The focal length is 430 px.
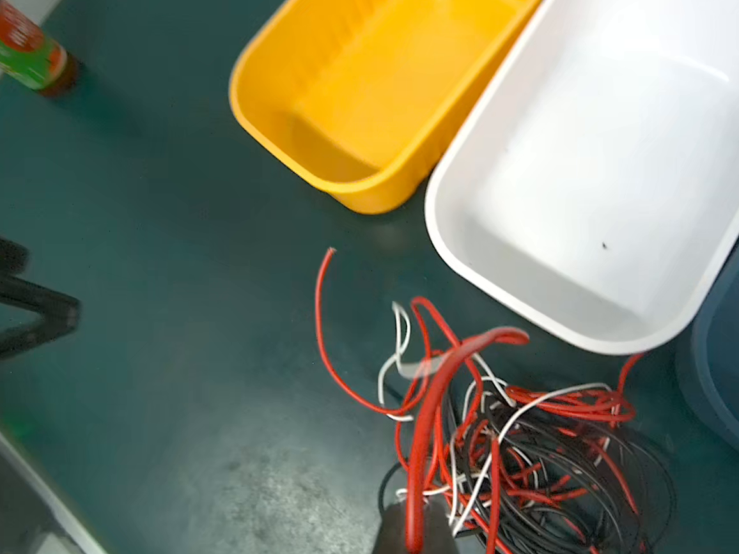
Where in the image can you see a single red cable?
(427, 418)

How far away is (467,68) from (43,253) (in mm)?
423

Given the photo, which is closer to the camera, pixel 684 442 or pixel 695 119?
pixel 684 442

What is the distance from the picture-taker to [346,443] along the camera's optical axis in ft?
1.007

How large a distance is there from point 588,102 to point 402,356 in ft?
0.752

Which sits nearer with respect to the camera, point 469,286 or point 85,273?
point 469,286

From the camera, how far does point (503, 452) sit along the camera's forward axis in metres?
0.258

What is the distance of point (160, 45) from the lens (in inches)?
18.84

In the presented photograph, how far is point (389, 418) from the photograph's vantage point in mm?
302

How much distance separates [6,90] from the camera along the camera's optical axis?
528mm

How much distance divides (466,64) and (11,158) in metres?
0.474

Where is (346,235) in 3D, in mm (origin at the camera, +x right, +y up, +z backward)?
(-16, 31, -352)

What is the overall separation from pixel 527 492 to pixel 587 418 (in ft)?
0.188

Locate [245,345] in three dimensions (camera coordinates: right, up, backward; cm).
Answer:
(-9.5, -5.1, -35.2)

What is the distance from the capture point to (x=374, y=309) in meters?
0.328

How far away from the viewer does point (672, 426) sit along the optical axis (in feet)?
0.813

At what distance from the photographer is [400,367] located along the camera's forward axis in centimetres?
31.0

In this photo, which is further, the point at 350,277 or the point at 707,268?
the point at 350,277
